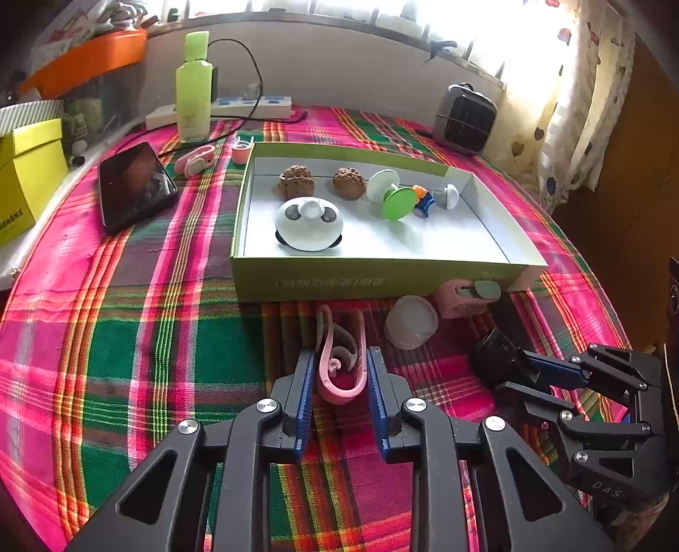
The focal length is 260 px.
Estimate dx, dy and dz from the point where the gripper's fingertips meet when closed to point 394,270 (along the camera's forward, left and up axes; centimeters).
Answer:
(0.7, -3.0, 4.4)

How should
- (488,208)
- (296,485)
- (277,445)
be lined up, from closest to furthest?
(277,445) < (296,485) < (488,208)

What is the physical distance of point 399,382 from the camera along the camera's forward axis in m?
0.092

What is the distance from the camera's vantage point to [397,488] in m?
0.094

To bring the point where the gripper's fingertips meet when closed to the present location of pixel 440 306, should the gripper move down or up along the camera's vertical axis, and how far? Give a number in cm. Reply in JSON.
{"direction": "up", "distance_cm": 2.4}

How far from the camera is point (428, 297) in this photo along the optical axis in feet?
0.540

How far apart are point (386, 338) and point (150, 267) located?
0.517ft

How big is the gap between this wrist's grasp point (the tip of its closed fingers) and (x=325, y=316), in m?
0.022

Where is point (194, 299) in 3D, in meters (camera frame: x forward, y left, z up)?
(0.134, 0.084, -0.006)

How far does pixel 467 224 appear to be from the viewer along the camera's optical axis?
23.9 centimetres

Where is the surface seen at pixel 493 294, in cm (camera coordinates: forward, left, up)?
(15.4, -10.3, -0.3)

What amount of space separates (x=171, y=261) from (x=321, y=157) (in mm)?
156

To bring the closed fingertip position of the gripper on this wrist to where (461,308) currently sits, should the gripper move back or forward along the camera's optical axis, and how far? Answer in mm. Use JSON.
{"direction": "forward", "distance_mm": 23}

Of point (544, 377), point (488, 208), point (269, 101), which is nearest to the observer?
point (544, 377)

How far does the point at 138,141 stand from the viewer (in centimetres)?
26.0

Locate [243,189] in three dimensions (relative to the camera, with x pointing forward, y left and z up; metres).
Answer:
(0.151, 0.061, 0.063)

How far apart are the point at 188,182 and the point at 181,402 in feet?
0.640

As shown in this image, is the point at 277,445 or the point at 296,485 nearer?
the point at 277,445

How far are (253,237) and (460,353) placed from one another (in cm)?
15.4

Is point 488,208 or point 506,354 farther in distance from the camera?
point 488,208

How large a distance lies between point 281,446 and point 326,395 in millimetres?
44

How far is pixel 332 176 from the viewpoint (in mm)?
235

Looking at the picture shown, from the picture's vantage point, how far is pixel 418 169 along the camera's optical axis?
0.798 feet

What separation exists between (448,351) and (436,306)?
1.22 inches

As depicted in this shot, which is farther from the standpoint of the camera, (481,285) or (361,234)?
(361,234)

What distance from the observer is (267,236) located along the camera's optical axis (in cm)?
17.3

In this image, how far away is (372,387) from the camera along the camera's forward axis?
0.300ft
